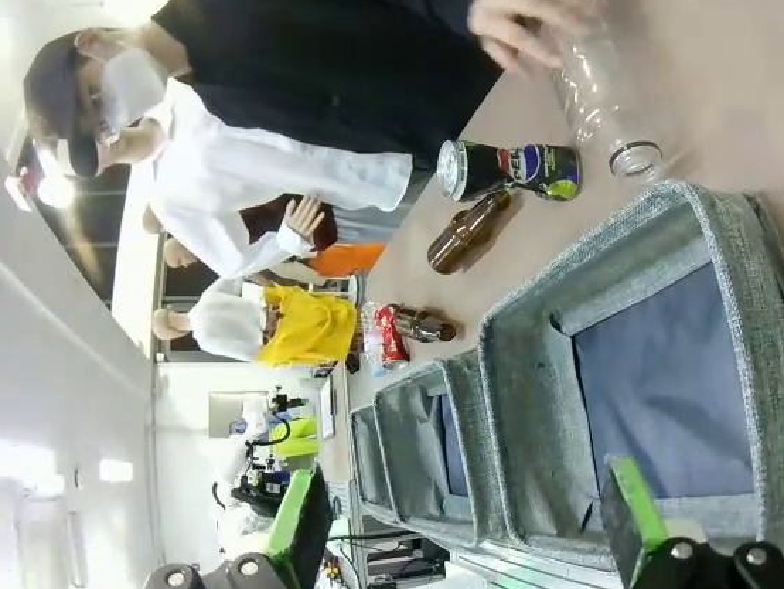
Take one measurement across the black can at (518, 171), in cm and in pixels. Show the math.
Physical size ≈ 13.7 cm
Edge pixels: (437, 171), (579, 171)
Apparent size = 579 - 437 = 142 px
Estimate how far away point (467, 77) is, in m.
0.72
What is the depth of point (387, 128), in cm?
77.6
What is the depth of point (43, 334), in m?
2.46
